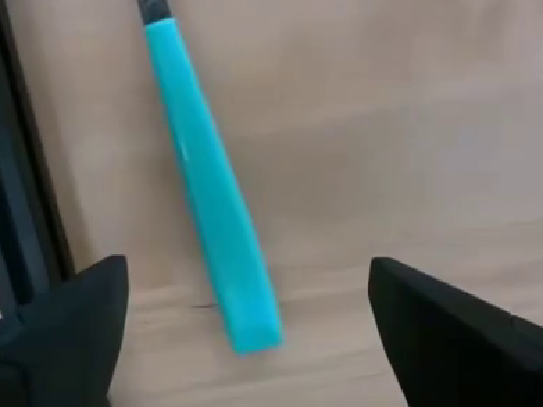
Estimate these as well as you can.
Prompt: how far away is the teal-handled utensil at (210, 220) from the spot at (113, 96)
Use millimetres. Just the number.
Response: 53

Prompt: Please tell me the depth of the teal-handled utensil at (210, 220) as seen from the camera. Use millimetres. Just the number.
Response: 144

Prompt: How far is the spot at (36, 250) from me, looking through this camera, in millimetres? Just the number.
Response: 141

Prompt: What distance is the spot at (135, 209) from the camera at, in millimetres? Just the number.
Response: 152

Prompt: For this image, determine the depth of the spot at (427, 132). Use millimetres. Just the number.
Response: 158

